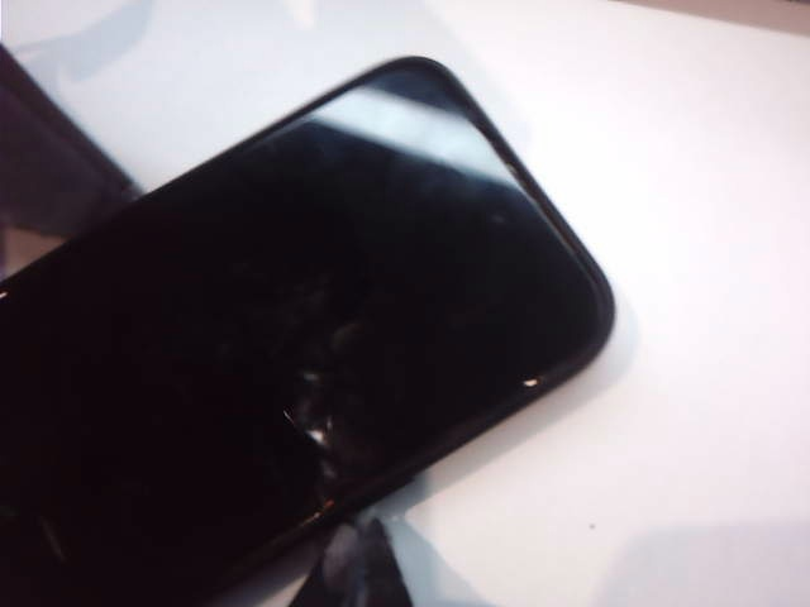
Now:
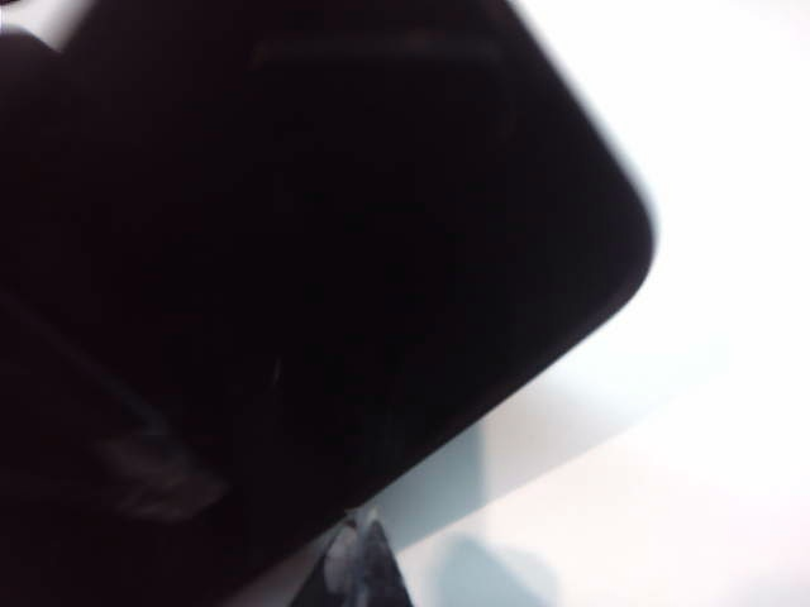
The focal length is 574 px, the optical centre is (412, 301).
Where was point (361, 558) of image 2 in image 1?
on the gripper
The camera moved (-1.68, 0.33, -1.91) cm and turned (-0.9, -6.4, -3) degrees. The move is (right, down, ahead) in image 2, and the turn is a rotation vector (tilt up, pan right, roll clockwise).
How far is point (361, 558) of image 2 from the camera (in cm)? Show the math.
Same point in image 1: it moves with the camera, so can't triangulate
Estimated depth ~ 8.3 cm
